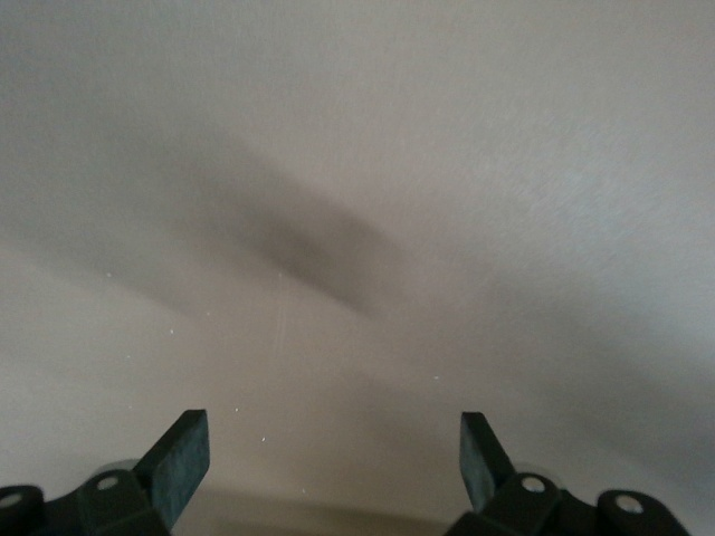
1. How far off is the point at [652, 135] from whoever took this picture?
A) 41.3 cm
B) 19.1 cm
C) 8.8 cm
B)
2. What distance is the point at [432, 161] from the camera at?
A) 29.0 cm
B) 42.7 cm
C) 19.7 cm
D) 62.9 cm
C)
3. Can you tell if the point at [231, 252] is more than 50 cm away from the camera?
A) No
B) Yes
A)
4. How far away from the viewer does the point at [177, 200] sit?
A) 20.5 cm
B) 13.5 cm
A)
